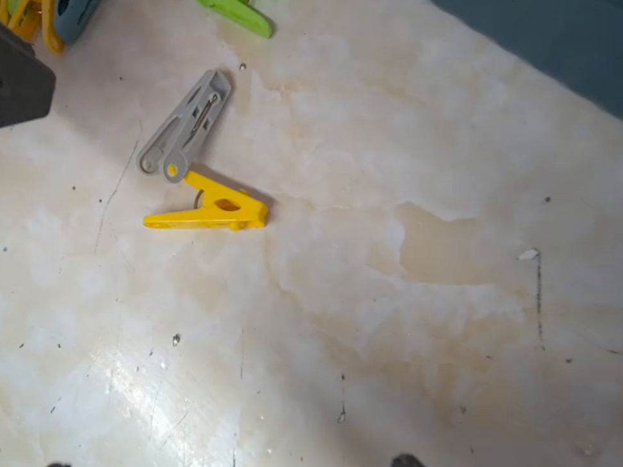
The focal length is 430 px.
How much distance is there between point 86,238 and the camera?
0.199m

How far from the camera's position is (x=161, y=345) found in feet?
0.608

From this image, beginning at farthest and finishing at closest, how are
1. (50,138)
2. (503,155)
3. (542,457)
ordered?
(50,138) → (503,155) → (542,457)

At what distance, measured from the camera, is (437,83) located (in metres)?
0.201

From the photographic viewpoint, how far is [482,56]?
0.662ft

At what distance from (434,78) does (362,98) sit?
31 millimetres

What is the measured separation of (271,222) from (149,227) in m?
0.059

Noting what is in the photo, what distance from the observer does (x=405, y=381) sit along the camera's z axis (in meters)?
0.176

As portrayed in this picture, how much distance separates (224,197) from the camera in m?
0.185

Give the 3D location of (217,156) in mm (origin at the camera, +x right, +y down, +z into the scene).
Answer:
(-46, -35, 203)

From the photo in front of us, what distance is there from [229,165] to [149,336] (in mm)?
83

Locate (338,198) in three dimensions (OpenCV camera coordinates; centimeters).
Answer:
(1.0, -1.4, 19.4)

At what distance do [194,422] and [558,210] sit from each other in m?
0.166

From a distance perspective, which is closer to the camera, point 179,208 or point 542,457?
point 542,457

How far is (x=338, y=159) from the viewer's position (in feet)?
0.648

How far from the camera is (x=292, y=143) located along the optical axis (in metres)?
0.201

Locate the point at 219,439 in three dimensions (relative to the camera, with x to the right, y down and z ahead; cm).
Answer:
(-3.9, 8.1, 17.5)

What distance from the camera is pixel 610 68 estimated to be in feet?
0.539

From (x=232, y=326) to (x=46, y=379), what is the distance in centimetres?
9.6

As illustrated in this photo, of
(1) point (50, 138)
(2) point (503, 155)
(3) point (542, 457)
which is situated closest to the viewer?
(3) point (542, 457)

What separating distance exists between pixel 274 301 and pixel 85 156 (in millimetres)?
123

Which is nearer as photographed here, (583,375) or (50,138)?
(583,375)

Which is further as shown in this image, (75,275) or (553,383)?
(75,275)
